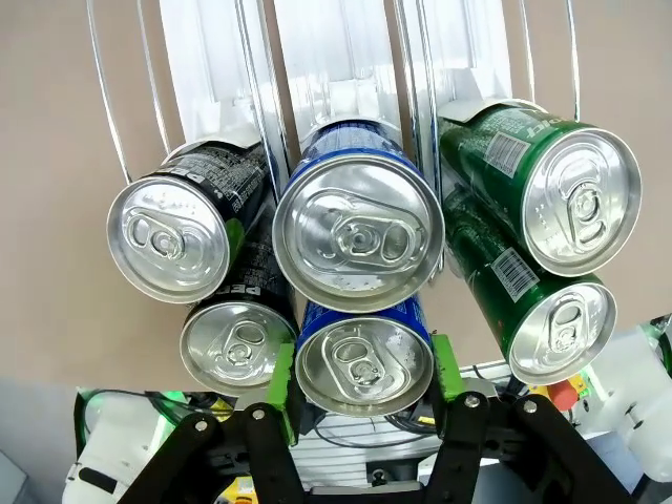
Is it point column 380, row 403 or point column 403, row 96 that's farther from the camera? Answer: point column 403, row 96
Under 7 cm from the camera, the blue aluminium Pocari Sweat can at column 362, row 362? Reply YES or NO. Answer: NO
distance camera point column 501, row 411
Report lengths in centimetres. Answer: around 10.0 cm
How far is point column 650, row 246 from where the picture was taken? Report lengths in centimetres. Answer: around 26.5 cm
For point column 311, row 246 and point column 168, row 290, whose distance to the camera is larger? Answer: point column 168, row 290
